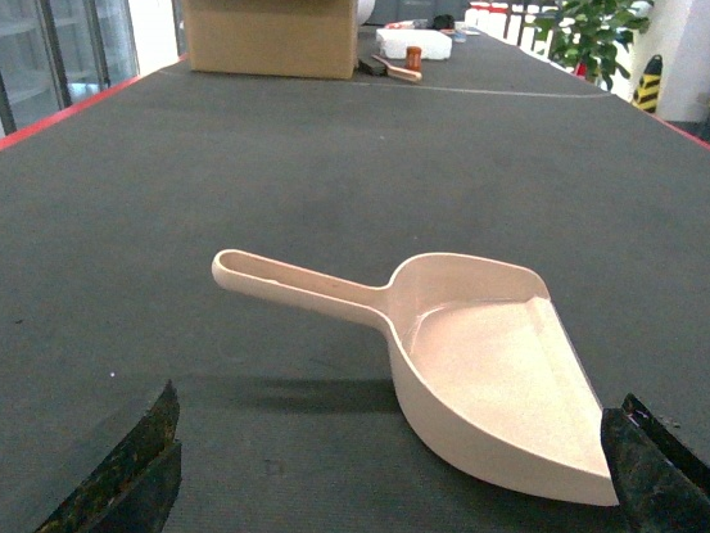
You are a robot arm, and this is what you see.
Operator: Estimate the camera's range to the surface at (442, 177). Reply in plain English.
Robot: In this image, the depth of the surface at (442, 177) is roughly 804 mm.
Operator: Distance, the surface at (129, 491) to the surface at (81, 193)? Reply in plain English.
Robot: From the surface at (129, 491) to the surface at (81, 193) it is 732 mm.
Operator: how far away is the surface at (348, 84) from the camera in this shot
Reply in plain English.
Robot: The camera's distance to the surface at (348, 84) comes out to 1353 mm.
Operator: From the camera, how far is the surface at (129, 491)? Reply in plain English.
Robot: The surface at (129, 491) is at a depth of 80 mm.
